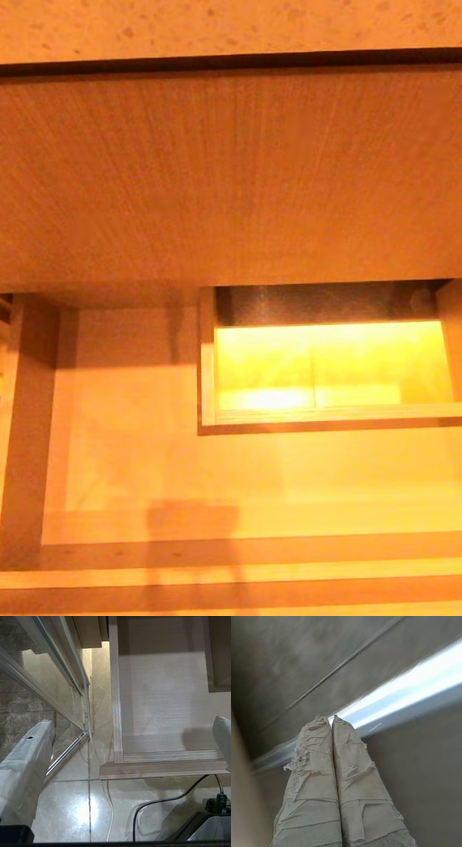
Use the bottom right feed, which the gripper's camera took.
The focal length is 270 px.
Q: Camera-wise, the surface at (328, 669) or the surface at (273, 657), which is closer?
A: surface at (328, 669)
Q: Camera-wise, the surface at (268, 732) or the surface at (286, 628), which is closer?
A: surface at (286, 628)
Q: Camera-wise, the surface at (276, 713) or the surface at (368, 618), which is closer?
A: surface at (368, 618)
